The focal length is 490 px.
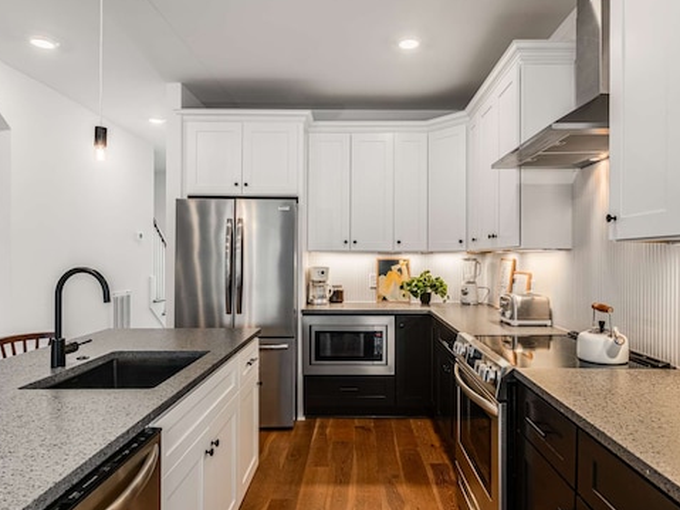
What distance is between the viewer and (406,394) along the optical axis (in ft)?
12.9

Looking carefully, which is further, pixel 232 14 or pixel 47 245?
pixel 47 245

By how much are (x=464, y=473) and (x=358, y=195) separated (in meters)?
2.43

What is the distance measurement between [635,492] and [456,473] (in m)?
1.91

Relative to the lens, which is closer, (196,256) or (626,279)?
(626,279)

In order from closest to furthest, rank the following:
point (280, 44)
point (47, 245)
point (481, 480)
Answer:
1. point (481, 480)
2. point (280, 44)
3. point (47, 245)

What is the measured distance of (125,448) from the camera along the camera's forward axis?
4.09ft

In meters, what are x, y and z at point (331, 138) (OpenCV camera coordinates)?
(-0.07, -1.01, 4.23)

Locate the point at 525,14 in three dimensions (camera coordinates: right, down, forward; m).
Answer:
(1.07, -1.37, 2.72)

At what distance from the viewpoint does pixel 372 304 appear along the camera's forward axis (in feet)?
14.3

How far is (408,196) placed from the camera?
13.8 ft

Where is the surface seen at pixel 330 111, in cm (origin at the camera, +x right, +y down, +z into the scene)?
(-9, -136, 460)

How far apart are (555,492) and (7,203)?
4.05m

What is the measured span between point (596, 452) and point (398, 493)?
1.78 m

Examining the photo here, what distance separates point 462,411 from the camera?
2.59m

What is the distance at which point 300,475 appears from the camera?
3011 mm

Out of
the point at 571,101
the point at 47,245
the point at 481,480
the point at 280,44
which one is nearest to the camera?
the point at 481,480

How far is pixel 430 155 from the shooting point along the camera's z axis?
417 centimetres

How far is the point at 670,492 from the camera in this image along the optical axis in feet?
2.96

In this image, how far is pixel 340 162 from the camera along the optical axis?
4224 mm

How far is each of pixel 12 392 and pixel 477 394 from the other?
1.72 metres

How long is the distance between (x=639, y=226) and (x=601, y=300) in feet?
3.34

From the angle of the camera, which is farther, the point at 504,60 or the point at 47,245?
the point at 47,245
